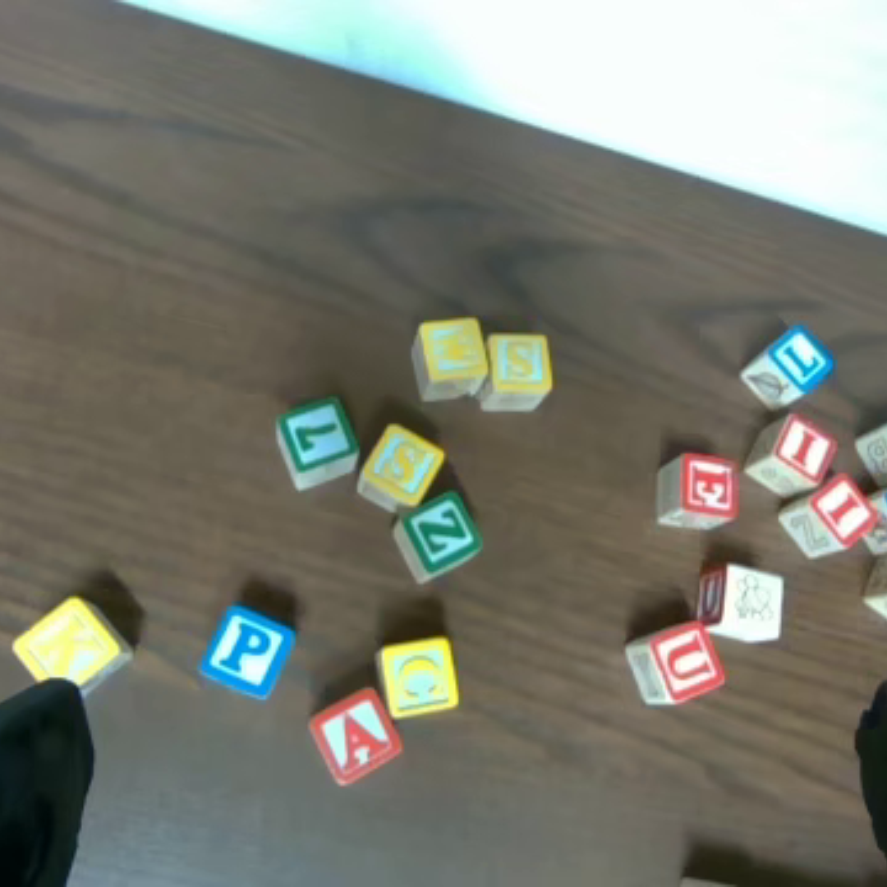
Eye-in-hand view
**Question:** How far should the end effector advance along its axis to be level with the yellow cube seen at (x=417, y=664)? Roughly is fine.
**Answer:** I'd say 20 cm.

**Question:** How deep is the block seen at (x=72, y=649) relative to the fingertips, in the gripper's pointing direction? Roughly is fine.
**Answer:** About 18 cm, forward only.

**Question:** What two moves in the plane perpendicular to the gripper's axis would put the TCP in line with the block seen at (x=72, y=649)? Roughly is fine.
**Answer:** In the gripper's frame, pointing the fingers straight at the block seen at (x=72, y=649) calls for a shift of 16 cm left and 14 cm down.

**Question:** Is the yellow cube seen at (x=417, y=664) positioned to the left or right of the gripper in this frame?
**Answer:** Looks like left.

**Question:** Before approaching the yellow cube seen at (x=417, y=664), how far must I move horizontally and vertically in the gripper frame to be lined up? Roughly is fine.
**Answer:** The gripper should go 2 cm left and 16 cm down.

